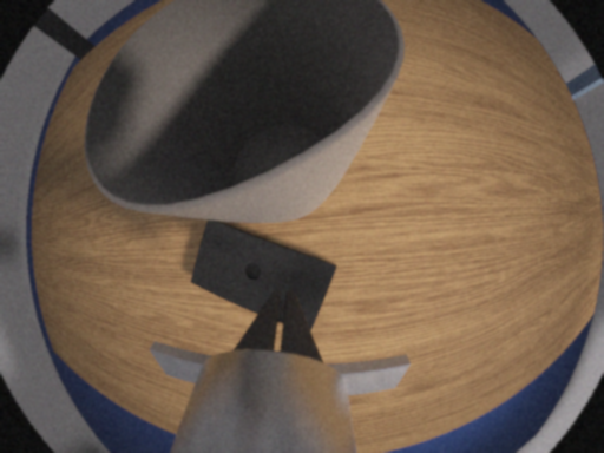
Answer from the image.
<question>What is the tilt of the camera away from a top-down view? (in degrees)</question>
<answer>4</answer>
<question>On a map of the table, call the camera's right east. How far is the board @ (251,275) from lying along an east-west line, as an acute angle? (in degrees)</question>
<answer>20</answer>
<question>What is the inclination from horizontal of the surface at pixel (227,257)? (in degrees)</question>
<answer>0</answer>
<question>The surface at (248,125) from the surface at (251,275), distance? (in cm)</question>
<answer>12</answer>
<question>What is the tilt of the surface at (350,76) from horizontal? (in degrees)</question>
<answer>88</answer>
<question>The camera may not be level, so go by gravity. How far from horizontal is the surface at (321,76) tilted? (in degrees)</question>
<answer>88</answer>
